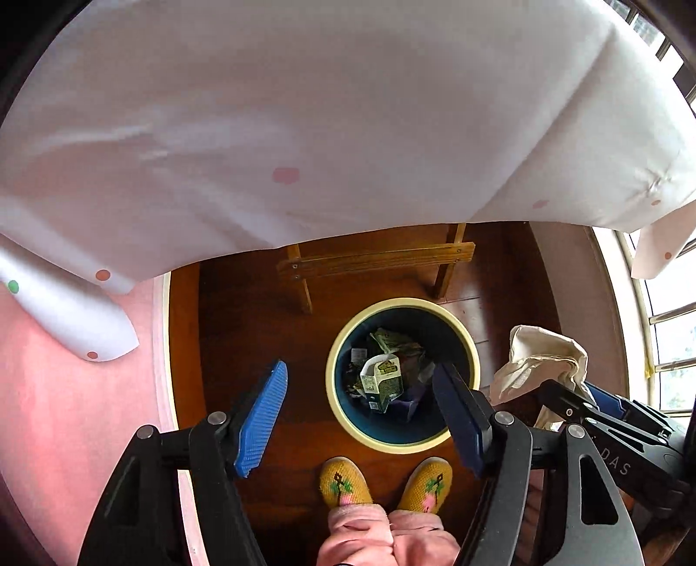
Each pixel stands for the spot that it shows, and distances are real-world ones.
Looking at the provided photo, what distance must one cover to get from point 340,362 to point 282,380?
35.5 centimetres

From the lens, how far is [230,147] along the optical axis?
7.7cm

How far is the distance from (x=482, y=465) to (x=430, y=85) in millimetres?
117

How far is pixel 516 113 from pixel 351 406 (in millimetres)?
520

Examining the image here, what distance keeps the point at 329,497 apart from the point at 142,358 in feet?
1.69

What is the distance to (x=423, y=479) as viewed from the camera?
0.53 meters

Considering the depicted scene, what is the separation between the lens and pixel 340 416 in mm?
368

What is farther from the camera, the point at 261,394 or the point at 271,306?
the point at 271,306

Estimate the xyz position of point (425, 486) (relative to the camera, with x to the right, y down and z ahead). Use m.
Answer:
(0.159, 0.454, 0.513)

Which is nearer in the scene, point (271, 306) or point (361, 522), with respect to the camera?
point (361, 522)

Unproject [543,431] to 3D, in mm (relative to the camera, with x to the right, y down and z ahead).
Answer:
(63, 46, 67)

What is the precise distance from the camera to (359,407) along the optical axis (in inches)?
20.94

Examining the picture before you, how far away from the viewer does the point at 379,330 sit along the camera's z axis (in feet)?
1.78

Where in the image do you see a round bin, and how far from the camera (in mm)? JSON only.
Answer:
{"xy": [339, 405], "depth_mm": 386}

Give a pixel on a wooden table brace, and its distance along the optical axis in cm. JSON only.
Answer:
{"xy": [378, 261], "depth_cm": 50.3}

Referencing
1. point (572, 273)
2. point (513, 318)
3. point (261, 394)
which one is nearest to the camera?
point (261, 394)

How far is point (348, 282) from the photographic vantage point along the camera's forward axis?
27.43 inches

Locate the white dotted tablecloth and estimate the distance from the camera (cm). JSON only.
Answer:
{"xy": [304, 130], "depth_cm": 7.8}

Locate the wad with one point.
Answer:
[543, 361]

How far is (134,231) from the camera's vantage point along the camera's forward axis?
103mm

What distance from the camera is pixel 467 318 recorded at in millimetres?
684
